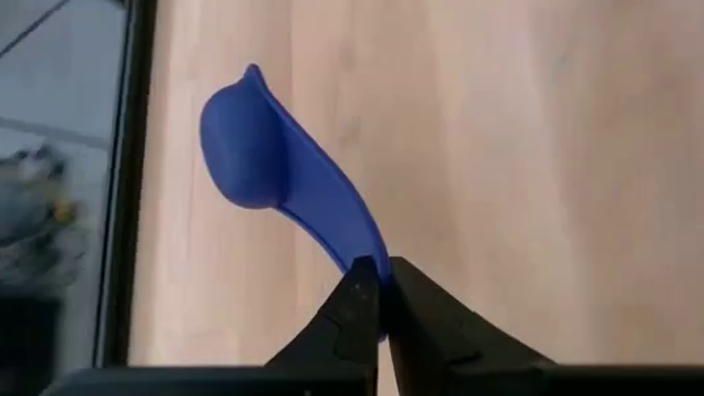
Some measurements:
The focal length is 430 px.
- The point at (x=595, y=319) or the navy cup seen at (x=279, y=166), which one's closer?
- The navy cup seen at (x=279, y=166) is nearer.
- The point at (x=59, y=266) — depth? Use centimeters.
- Roughly 215.0 cm from the viewpoint.
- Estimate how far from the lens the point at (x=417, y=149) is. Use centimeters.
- I'd estimate 21.2 cm.
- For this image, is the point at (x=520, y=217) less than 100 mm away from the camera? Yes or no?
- no
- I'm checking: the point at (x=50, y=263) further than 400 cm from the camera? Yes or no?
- no
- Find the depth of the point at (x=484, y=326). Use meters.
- It's about 0.069 m away.
